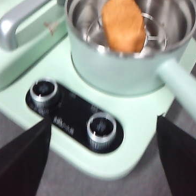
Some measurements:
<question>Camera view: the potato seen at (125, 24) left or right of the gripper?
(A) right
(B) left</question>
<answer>(A)</answer>
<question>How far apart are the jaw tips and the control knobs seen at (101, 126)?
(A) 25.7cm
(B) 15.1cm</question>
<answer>(B)</answer>
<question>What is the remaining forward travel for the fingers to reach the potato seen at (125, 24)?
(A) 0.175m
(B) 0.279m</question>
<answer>(A)</answer>
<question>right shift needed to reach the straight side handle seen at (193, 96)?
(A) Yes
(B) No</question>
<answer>(A)</answer>
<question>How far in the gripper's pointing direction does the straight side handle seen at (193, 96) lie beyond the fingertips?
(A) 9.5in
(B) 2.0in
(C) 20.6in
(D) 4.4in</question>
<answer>(D)</answer>
